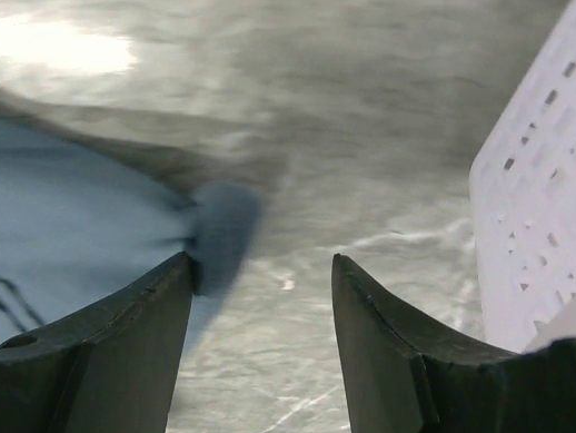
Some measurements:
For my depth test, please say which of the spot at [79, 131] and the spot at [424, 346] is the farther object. The spot at [79, 131]
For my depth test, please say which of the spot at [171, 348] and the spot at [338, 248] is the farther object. The spot at [338, 248]
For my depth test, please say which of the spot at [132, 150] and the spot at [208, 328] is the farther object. The spot at [208, 328]
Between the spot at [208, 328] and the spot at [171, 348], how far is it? Approx. 115mm
